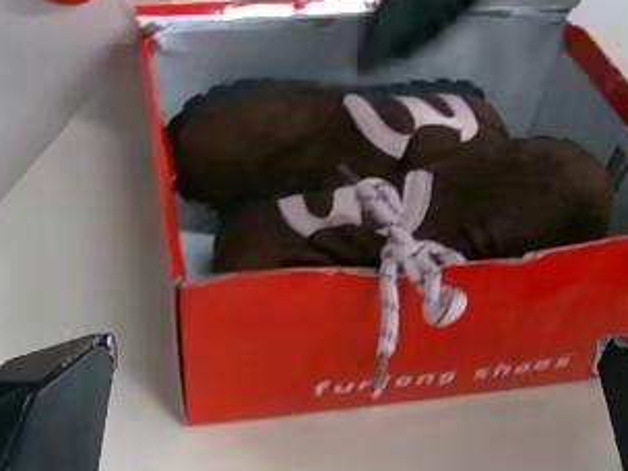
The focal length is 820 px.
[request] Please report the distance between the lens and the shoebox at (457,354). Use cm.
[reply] 30.5 cm.
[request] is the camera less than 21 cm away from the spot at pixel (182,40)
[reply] No.
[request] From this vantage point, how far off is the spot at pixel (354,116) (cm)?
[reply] 35.8 cm.
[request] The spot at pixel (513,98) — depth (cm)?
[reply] 42.5 cm.
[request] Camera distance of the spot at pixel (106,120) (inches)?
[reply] 17.6 in.
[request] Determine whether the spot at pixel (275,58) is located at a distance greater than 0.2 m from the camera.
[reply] Yes.
